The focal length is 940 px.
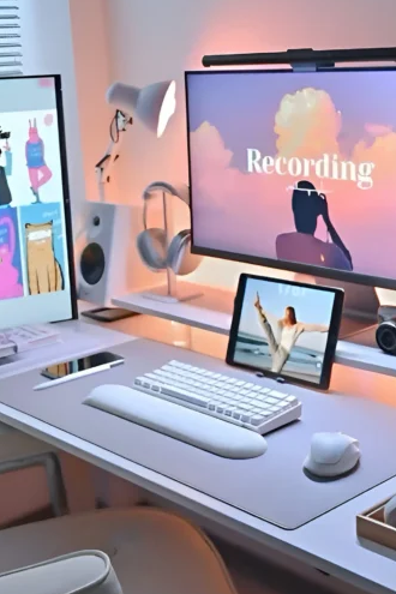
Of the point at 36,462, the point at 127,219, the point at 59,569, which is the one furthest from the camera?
the point at 127,219

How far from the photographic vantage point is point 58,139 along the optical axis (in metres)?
2.12

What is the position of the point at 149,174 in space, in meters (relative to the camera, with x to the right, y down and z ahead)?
(-0.13, -0.32, 2.48)

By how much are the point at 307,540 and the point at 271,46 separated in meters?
1.21

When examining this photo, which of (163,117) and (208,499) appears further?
(163,117)

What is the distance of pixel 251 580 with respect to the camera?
231cm

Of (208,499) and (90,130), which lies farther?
(90,130)

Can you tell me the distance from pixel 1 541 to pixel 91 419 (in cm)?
28

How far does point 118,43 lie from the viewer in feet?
8.12

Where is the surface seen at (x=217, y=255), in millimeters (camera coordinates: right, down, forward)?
(43, -92, 2053)

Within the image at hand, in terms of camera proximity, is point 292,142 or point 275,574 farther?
point 275,574

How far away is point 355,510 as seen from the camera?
4.20ft

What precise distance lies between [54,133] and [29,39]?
592 mm

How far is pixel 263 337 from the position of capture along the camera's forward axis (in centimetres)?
179

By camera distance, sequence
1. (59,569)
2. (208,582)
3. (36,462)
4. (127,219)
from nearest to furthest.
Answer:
(59,569) → (208,582) → (36,462) → (127,219)

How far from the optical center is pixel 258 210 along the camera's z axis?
1.95 m

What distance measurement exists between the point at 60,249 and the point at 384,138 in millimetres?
836

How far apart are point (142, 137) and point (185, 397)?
3.34ft

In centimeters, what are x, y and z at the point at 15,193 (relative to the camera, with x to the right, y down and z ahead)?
(-41, -23, 210)

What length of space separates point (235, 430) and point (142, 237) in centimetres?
77

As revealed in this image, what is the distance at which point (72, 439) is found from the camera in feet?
5.10

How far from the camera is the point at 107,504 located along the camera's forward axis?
8.37ft

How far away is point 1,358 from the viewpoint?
1964 millimetres
